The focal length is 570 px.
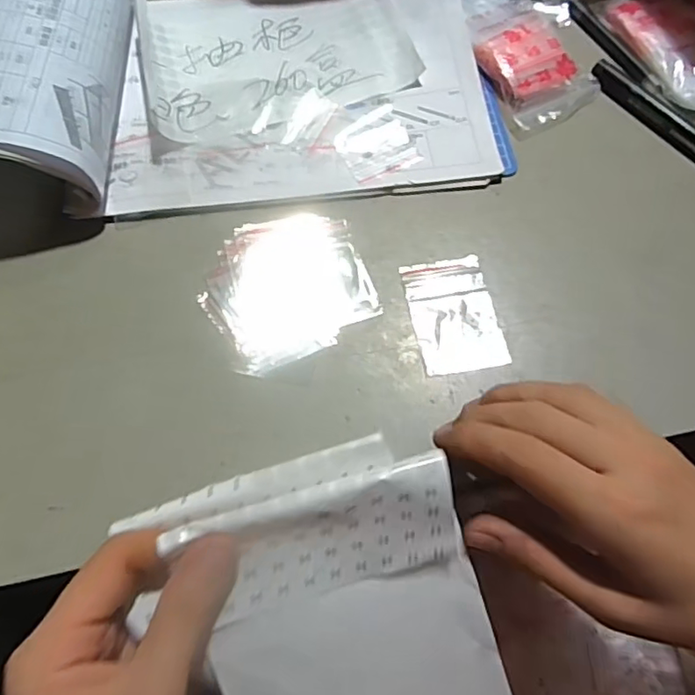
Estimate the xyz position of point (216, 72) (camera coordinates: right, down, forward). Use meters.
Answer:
(-0.099, -0.210, 0.407)

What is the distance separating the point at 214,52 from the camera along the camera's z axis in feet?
1.359

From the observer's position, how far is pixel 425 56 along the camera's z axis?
1.316 ft

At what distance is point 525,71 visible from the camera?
1.252 feet

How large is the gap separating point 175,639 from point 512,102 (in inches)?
14.39

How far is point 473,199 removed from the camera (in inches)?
14.37

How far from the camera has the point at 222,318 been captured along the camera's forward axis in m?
0.336

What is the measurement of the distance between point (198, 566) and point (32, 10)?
0.341 meters

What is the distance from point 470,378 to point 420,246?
0.289 ft

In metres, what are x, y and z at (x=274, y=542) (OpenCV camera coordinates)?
(-0.032, 0.082, 0.264)

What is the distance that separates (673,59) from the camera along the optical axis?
0.383 m

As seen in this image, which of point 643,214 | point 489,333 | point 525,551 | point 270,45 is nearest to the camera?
point 525,551

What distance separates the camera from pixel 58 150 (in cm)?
31.8

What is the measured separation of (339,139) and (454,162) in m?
0.082

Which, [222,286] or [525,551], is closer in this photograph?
[525,551]

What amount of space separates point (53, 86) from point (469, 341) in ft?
0.944

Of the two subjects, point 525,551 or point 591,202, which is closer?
point 525,551

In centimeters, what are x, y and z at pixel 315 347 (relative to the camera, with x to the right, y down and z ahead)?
(-1.8, -0.3, 33.4)

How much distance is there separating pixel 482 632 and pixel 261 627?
109 millimetres

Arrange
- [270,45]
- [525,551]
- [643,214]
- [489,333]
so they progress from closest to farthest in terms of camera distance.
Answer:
1. [525,551]
2. [489,333]
3. [643,214]
4. [270,45]

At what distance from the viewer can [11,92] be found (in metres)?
0.311

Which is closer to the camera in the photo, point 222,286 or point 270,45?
point 222,286

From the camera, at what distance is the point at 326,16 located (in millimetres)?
426
